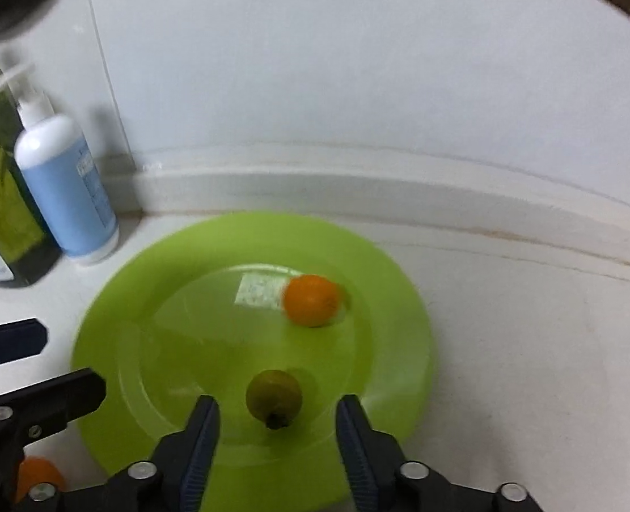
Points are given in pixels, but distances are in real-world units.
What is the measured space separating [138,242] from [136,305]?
96 mm

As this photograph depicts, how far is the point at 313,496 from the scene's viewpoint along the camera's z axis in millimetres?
127

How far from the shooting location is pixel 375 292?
0.22 metres

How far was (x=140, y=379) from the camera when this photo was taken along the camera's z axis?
0.18 meters

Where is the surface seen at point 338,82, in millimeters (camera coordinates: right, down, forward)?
(20, -134, 245)

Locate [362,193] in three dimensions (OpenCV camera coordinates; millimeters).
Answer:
(41, -53, 293)

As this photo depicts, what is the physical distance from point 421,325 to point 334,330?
0.05 meters

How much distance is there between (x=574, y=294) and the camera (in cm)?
24.6

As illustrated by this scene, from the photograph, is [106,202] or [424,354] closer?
[424,354]

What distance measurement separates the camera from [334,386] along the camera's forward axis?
0.599 feet

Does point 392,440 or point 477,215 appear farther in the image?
point 477,215

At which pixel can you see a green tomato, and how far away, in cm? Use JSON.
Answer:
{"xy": [274, 395], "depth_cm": 15.6}

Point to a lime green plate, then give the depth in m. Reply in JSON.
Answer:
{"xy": [136, 351], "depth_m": 0.194}

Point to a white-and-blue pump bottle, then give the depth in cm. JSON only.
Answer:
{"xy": [66, 187], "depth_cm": 21.6}

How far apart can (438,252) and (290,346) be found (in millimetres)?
151

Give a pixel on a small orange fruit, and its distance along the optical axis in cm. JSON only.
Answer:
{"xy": [311, 300], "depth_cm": 20.3}

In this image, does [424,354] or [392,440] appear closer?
[392,440]

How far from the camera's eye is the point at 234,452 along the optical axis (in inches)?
5.93

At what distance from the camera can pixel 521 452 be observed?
0.503ft

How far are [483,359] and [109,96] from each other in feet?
1.19

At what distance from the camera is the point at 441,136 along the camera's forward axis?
0.868 feet
